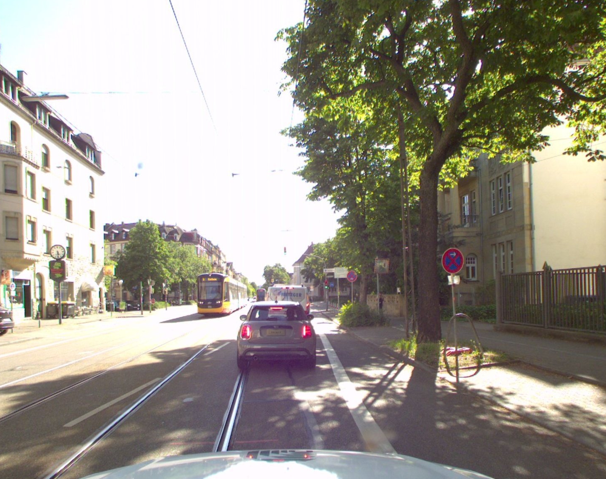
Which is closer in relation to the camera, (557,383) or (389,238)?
(557,383)

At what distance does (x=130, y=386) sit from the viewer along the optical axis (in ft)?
22.0

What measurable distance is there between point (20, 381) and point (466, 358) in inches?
365

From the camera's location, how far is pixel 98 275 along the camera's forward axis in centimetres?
4113

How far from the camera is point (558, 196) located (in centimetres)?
2398

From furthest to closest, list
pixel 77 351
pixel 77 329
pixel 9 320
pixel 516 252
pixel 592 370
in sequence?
pixel 516 252 > pixel 77 329 > pixel 9 320 > pixel 77 351 > pixel 592 370

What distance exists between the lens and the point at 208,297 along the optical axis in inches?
1221

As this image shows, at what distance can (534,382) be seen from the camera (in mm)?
7174

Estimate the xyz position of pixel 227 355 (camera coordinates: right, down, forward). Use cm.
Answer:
(-201, 300, 1022)

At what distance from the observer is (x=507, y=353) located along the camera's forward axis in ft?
31.3

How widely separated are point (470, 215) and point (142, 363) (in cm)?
2629

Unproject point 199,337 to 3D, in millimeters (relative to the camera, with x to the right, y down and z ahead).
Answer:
(-4073, 3756, 15199)

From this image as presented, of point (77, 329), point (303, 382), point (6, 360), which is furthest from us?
point (77, 329)

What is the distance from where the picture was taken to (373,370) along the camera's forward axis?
8359mm

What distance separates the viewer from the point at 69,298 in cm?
3534

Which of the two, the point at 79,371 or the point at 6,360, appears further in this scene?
the point at 6,360

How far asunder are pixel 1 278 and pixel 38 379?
2312 centimetres

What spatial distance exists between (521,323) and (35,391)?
1428 centimetres

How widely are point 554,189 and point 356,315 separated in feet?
43.9

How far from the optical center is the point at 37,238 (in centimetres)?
2846

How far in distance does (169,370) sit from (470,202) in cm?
2682

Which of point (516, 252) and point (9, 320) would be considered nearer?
point (9, 320)

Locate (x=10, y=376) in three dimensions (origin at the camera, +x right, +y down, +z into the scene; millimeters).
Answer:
(-6181, 2824, 7838)
